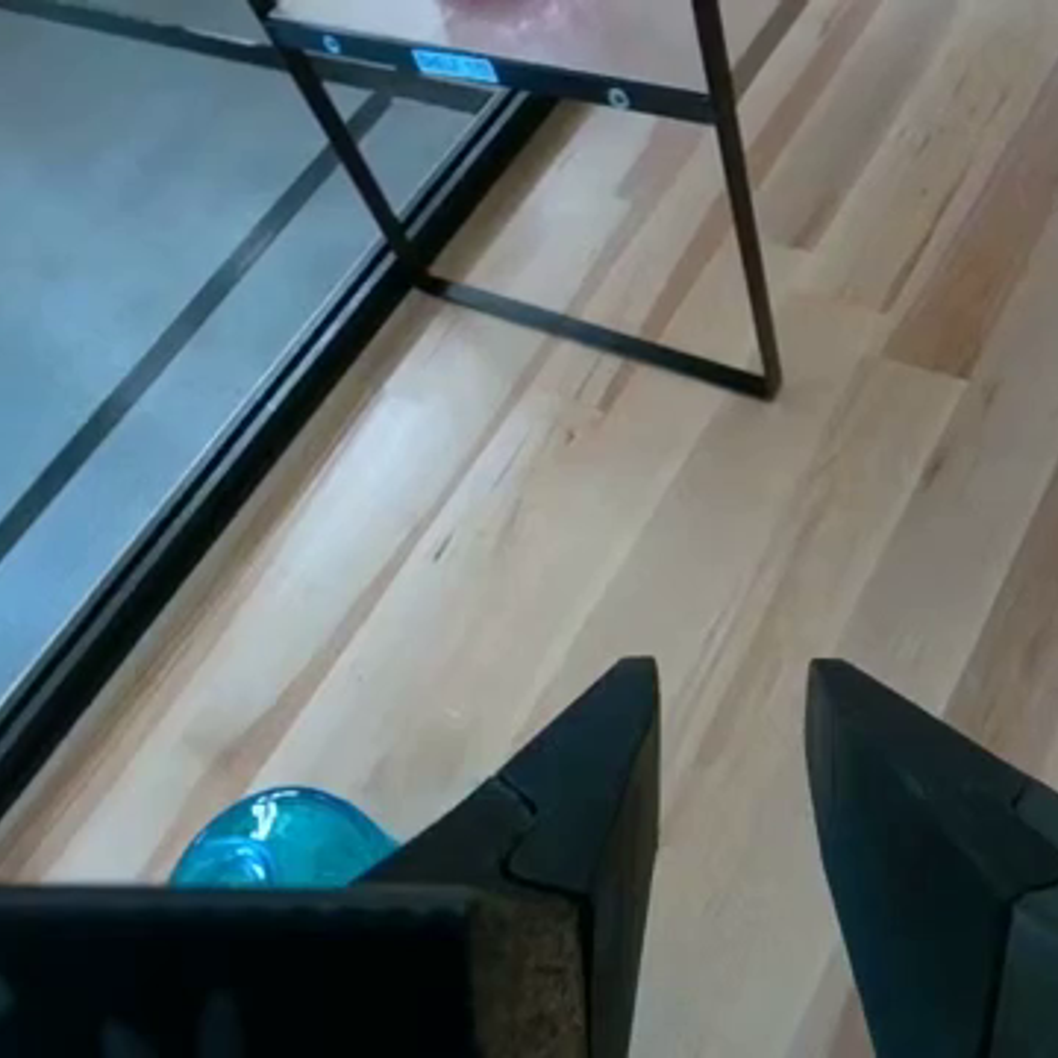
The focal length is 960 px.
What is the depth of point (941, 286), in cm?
40.8
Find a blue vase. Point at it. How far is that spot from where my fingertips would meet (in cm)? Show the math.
Where the fingertips would meet: pixel (746, 703), depth ≈ 11.0 cm
Blue vase: pixel (289, 839), depth ≈ 26.3 cm
Forward = object depth − fingertip depth = 26.3 − 11.0 = 15.3 cm
Right of the fingertips ≈ -11.3 cm
Down from the fingertips ≈ 6.5 cm
Distance = √(forward² + right² + down²) = √(15.3² + (-11.3)² + 6.5²) = 20.1 cm
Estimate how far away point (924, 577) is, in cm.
34.7
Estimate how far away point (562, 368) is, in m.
0.435
